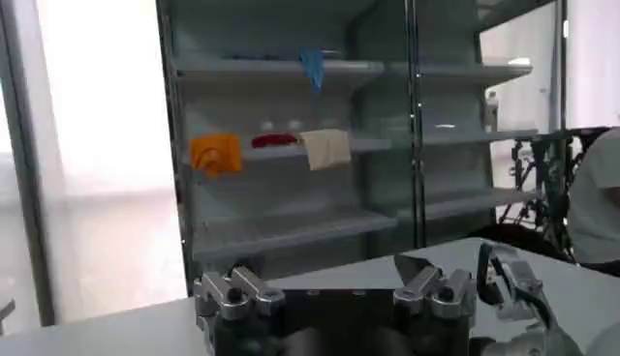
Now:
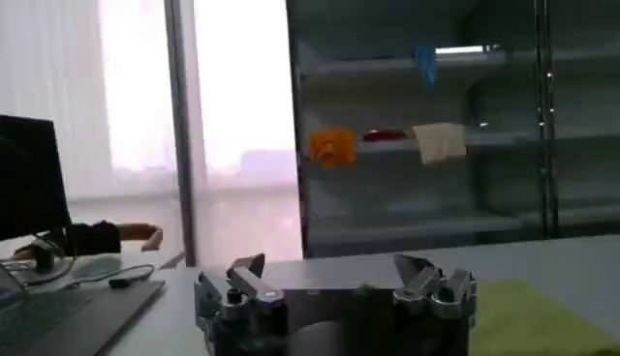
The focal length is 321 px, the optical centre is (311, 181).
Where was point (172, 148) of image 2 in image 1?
[6, 148]
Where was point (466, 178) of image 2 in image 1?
[352, 178]
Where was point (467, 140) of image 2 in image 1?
[352, 146]
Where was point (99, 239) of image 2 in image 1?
out of view
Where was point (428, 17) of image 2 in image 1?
[315, 18]
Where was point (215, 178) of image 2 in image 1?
[71, 185]
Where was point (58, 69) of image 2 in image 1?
out of view
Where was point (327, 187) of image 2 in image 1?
[214, 192]
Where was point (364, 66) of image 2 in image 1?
[249, 65]
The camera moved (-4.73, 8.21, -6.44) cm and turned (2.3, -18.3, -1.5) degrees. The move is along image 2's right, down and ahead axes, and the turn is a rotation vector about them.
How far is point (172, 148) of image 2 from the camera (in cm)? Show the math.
Match in image 1: (6, 148)
Lens distortion: small
Without the rotation = (6, 148) rotated by (-2.3, 18.3, 1.5) degrees = (161, 161)
Parallax in y = 161 - 148 = 13 px
Pixels from centre = 161 - 181 = -20 px
Depth = (focal length × move down - pixels from centre × move ahead) / parallax = (321 × 8.21 - (-20) × (-6.44)) / 13 = (2635.41 - 128.8) / 13 = 2506.61 / 13 = 192.8 cm
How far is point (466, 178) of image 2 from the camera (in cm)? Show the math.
Match in image 1: (352, 178)
Lens distortion: small
Without the rotation = (352, 178) rotated by (-2.3, 18.3, 1.5) degrees = (465, 194)
Parallax in y = 194 - 178 = 16 px
Pixels from centre = 194 - 181 = 13 px
Depth = (focal length × move down - pixels from centre × move ahead) / parallax = (321 × 8.21 - 13 × (-6.44)) / 16 = (2635.41 - (-83.72)) / 16 = 2719.13 / 16 = 169.9 cm
